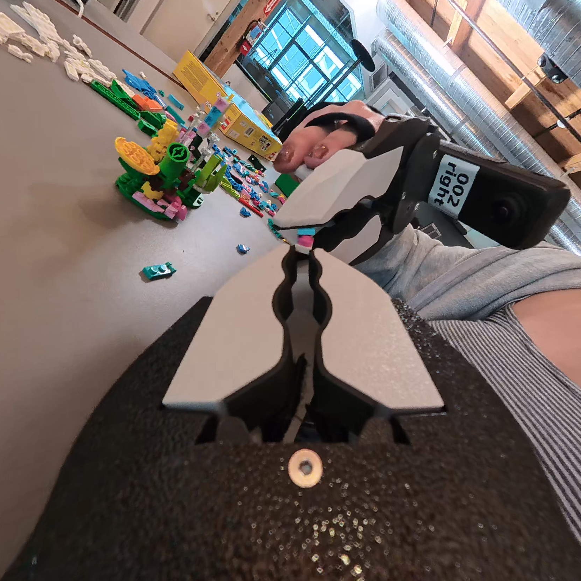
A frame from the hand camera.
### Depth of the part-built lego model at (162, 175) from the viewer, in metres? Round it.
Its depth is about 0.22 m.

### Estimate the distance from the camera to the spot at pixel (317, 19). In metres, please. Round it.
Looks like 4.64 m.

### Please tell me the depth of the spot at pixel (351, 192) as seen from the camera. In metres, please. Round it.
The spot at pixel (351, 192) sits about 0.14 m away.

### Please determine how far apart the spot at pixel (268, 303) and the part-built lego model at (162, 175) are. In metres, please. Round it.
Around 0.18 m.

